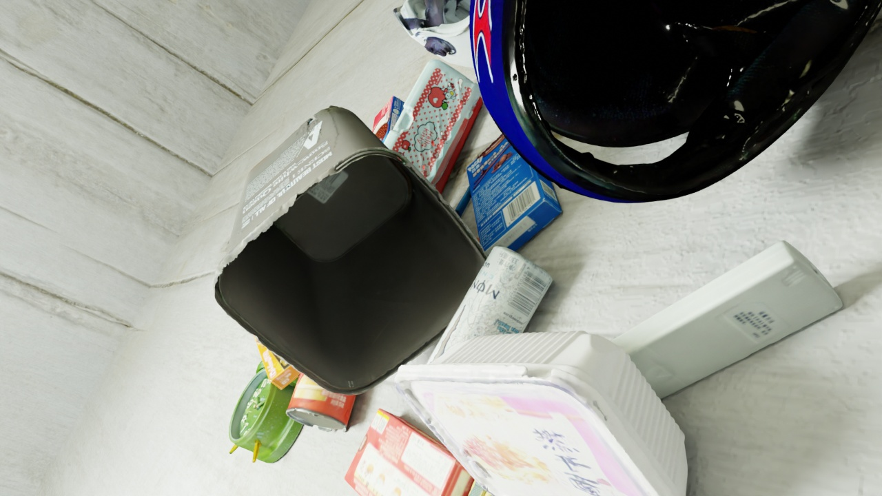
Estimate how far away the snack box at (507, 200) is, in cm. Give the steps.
Opposite edges: (470, 163), (534, 236)
Real span ~ 10.0 cm
Span in the image = sqrt((534 - 470)**2 + (236 - 163)**2) = 97 px
Focal length ~ 630 px
Distance from the camera = focal length * real span / span in the image = 630 * 10.0 / 97 = 64.9 cm
